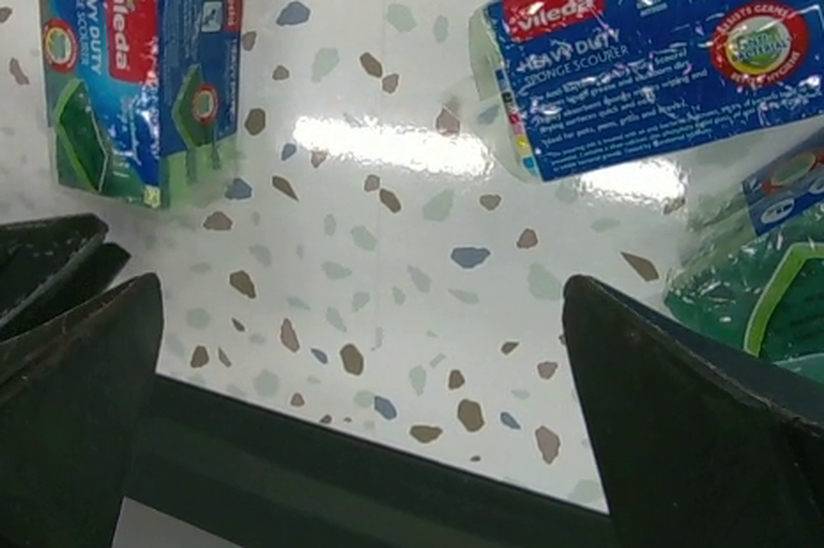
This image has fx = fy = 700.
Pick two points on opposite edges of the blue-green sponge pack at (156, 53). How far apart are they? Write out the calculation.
Physical span ≈ 9.3 cm
Edges: (45, 59), (239, 49)
Span in the image = √((239 − 45)² + (59 − 49)²) = 194 px
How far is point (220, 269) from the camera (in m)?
0.408
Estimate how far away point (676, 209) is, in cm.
28.9
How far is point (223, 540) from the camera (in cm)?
47.0
